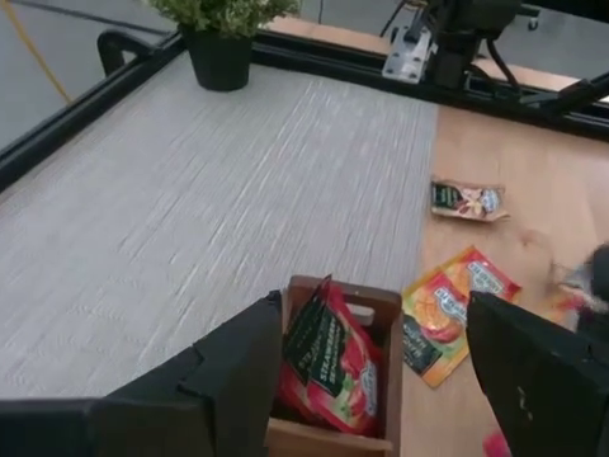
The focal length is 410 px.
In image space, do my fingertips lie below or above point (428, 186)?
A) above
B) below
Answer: B
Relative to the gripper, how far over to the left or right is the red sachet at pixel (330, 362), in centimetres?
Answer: 1.2 cm left
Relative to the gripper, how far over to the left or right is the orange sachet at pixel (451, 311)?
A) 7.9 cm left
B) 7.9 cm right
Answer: B
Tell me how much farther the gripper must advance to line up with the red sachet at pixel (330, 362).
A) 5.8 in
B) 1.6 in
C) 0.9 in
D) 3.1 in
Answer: D
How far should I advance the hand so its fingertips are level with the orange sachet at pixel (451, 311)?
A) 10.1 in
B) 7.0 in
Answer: B
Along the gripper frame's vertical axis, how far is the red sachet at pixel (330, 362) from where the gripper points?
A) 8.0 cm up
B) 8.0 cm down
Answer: B
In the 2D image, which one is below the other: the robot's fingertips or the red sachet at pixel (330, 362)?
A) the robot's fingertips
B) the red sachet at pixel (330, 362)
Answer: B
